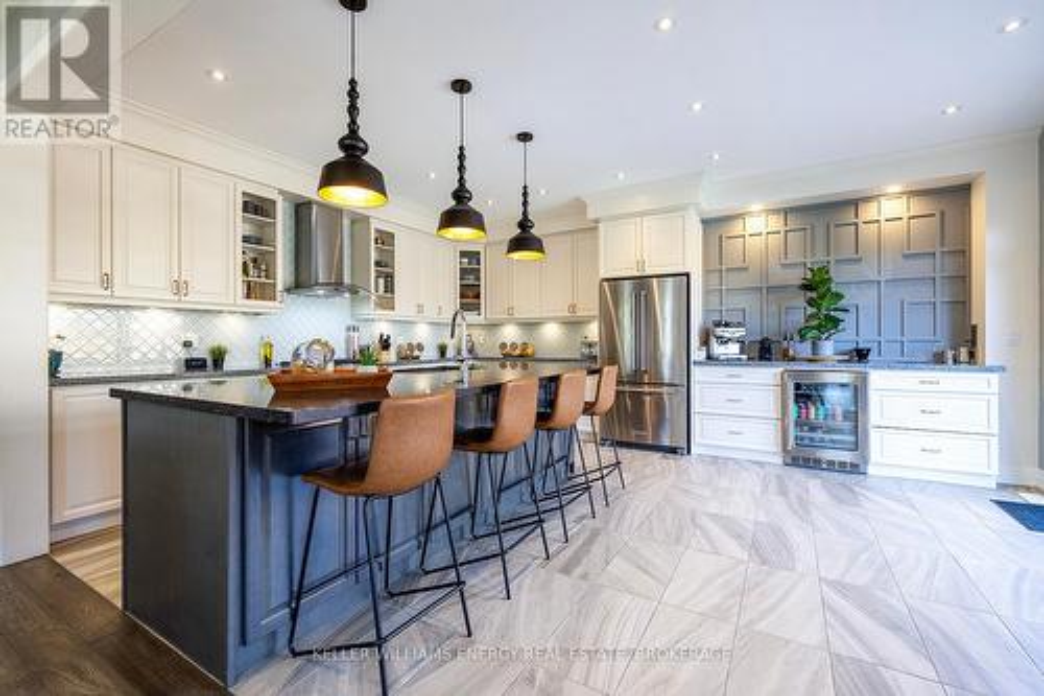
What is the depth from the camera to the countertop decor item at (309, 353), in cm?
209.9
